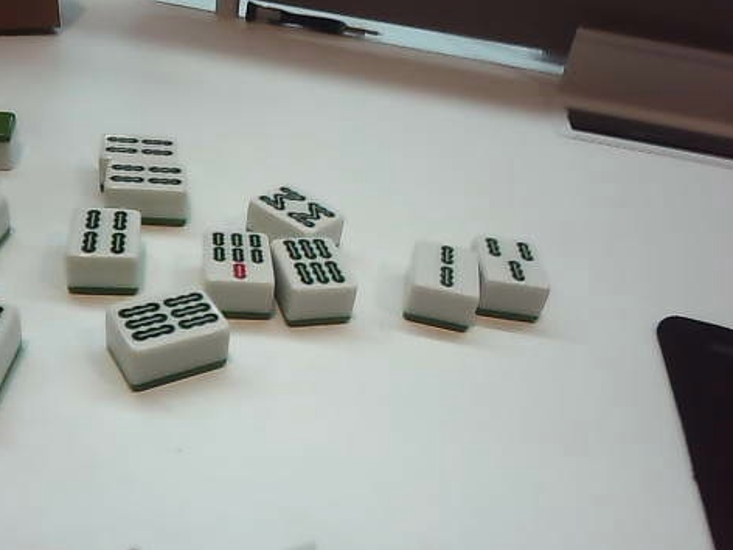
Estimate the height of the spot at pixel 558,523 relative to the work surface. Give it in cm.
0.0

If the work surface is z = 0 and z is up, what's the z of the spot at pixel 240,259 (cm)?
2.2

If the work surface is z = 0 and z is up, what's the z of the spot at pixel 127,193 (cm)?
1.8

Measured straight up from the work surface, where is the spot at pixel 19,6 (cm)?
2.4

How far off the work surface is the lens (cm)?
20.6

